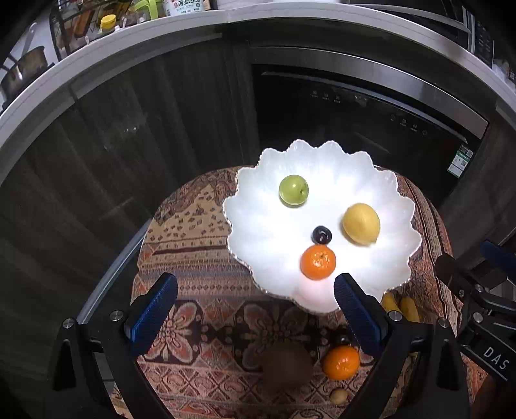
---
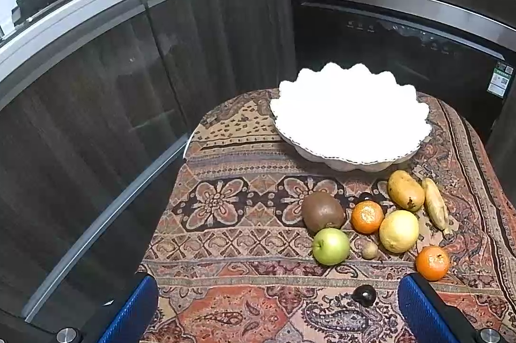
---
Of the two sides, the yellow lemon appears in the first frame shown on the right.
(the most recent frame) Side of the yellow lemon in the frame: right.
